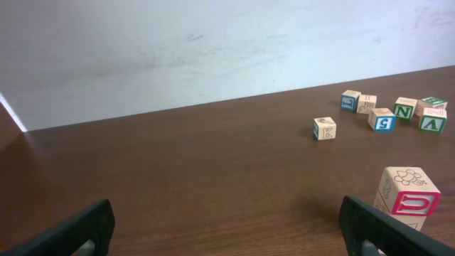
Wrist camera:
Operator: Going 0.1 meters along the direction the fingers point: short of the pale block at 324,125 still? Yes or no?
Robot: Yes.
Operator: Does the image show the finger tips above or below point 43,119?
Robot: Below.
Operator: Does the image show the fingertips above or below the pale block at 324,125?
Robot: Below.
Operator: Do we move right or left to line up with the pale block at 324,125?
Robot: right
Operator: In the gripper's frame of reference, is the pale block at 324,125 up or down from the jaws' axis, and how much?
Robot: Down: 0.099 meters.
